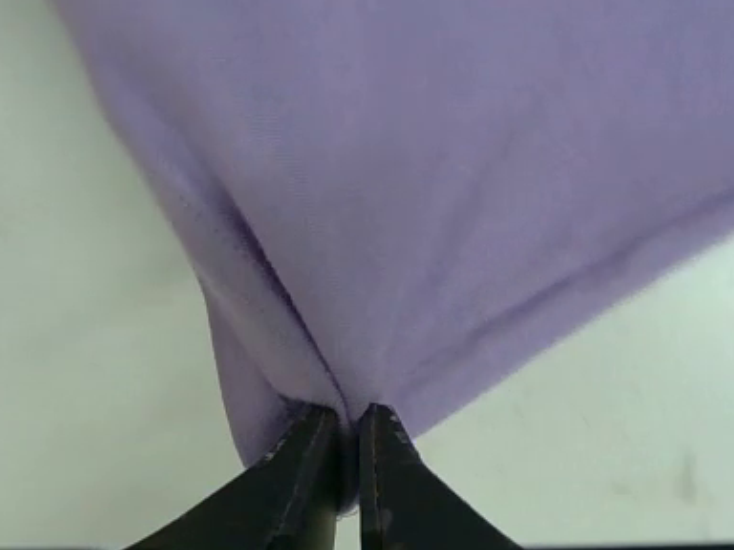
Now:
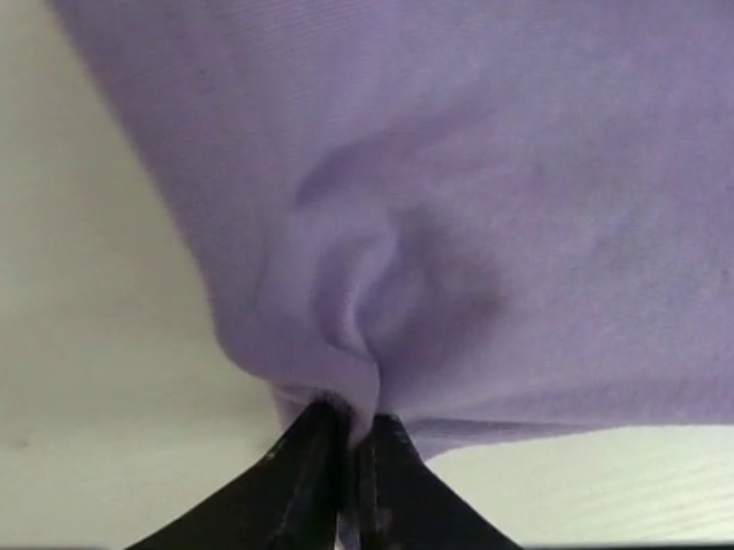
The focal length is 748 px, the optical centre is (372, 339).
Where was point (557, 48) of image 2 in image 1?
out of view
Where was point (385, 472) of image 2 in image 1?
on the gripper
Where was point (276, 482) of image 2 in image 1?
on the gripper
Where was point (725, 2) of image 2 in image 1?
out of view
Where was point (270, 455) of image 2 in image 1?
on the gripper
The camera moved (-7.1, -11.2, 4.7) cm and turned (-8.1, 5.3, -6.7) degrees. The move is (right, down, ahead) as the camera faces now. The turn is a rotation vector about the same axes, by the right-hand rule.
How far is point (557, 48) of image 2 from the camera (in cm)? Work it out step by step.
Same point in image 1: out of view, so can't triangulate
Depth by eye ≈ 12.0 cm
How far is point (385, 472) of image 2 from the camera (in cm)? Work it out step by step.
Same point in image 1: it moves with the camera, so can't triangulate
Depth by eye ≈ 10.3 cm
